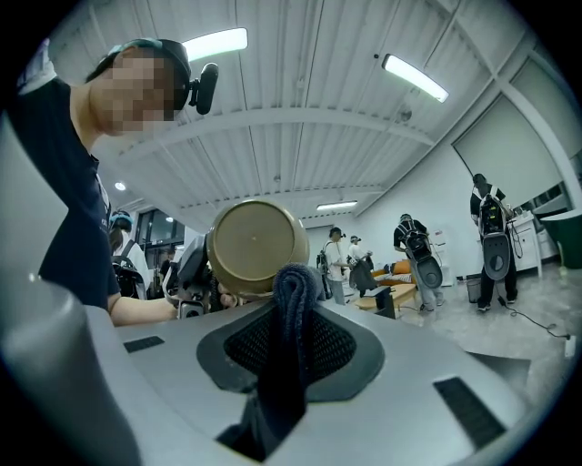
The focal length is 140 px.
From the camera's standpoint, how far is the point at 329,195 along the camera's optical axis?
3449 millimetres

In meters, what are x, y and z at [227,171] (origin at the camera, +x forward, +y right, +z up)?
(2.270, -1.175, 1.105)

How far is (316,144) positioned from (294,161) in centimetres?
50.8

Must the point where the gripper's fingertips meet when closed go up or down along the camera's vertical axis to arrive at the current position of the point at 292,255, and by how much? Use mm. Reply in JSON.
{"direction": "up", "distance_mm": 34}

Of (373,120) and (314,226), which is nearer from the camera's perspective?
(373,120)

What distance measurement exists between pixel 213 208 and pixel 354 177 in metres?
3.606

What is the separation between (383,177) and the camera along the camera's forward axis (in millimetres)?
3205

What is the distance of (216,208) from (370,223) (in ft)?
15.953

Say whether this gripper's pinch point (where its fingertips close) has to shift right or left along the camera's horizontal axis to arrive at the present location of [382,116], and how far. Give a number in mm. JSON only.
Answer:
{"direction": "right", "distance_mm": 1416}

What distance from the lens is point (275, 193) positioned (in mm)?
3262

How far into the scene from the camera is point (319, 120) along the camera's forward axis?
1.435m

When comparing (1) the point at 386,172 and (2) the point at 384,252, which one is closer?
(1) the point at 386,172

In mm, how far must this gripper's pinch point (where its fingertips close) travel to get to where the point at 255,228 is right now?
61

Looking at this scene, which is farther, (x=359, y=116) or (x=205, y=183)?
(x=205, y=183)

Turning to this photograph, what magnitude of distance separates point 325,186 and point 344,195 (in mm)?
648

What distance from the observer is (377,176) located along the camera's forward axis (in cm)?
311.6

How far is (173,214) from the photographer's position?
2.758 m

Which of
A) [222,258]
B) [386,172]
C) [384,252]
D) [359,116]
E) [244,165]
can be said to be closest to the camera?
[222,258]

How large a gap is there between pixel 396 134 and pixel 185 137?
3.091 metres

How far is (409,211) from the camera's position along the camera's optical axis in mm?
2909

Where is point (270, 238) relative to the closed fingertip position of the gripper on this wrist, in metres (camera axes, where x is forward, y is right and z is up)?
(0.007, -0.011, 0.047)

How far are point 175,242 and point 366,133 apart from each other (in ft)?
23.829

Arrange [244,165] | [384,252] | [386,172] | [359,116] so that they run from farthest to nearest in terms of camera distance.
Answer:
[384,252] → [386,172] → [244,165] → [359,116]

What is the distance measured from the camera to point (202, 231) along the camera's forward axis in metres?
4.138

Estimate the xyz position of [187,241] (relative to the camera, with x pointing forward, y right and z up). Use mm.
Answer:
(4648, -4094, -387)

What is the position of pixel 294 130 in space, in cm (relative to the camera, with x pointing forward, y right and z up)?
(174.8, 3.3, 148.2)

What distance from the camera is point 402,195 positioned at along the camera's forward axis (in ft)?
10.043
